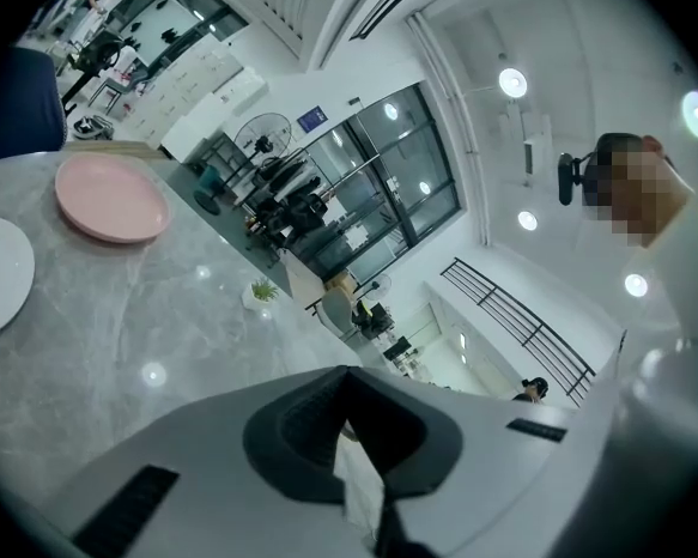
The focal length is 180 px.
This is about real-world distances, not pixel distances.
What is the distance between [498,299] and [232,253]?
17.630 ft

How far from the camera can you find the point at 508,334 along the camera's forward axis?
3242 mm

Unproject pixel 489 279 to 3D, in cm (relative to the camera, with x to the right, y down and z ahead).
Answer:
(381.2, 0.9, 423.8)

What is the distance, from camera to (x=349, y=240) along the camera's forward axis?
4.10m

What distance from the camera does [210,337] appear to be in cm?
26.0

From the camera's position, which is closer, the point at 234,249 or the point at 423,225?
the point at 234,249

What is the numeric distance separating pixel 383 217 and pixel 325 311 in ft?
10.60

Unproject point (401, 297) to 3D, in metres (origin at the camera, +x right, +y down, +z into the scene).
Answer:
(1.565, 0.550, 5.242)

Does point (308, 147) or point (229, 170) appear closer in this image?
point (229, 170)

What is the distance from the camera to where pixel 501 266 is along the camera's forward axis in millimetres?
4290

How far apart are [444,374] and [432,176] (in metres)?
6.31

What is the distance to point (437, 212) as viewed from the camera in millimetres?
4654

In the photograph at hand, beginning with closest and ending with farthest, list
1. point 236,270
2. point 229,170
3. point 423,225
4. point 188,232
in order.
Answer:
1. point 188,232
2. point 236,270
3. point 229,170
4. point 423,225

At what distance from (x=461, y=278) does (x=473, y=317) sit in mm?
1307

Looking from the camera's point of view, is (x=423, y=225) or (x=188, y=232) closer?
(x=188, y=232)

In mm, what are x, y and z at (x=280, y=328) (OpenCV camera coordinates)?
(-187, 137, 469)

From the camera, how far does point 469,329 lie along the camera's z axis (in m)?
4.12

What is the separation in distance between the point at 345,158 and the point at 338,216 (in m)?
1.18

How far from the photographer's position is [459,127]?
304.5 cm

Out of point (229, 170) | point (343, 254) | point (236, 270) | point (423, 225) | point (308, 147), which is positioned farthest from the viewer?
point (423, 225)

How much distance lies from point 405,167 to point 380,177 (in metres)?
0.76

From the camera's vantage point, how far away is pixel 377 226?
4.21 m

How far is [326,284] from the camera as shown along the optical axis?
4255mm
